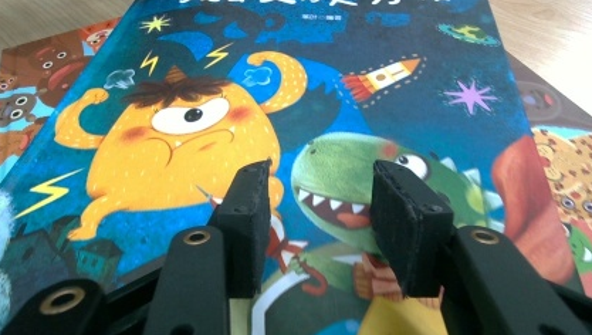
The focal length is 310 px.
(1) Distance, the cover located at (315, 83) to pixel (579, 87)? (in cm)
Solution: About 15.4 cm
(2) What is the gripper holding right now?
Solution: Nothing, its jaws are open.
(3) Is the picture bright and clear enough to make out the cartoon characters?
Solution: Yes, the lighting is good and the characters are easy to make out, though the image is slightly soft.
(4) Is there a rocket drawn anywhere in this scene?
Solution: Yes, there is.
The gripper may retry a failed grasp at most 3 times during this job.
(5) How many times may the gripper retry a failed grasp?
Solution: It may retry a failed grasp at most 3 times.
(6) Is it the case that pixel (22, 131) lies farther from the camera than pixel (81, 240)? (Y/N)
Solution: Y
